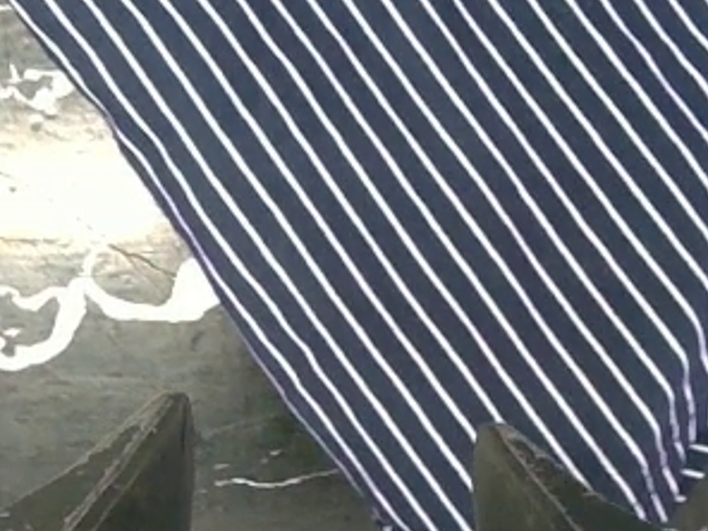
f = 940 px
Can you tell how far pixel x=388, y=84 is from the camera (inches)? about 8.2in
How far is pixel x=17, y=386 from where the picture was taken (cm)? about 21.9cm
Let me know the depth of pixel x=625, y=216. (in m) about 0.210m
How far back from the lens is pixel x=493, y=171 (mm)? about 209mm
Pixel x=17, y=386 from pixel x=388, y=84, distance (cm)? about 11.1cm
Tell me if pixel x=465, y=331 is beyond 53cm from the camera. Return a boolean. false
